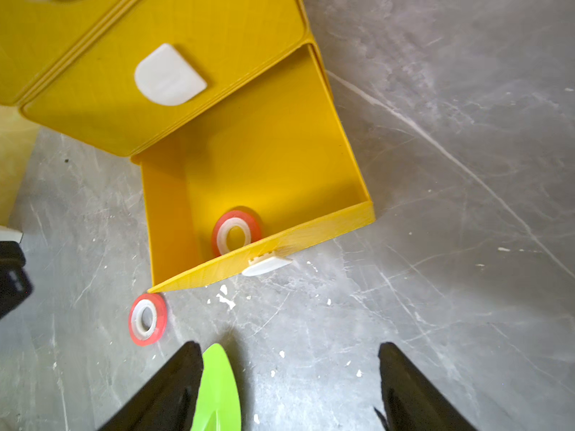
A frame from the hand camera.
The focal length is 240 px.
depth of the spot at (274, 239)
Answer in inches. Approximately 6.2 in
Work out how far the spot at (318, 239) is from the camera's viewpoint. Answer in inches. Approximately 7.7 in
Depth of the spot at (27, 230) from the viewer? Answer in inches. Approximately 15.9 in
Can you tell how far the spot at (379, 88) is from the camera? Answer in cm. Approximately 22.2 cm
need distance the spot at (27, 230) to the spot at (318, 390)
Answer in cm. Approximately 52.1 cm
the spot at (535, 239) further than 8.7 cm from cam Yes
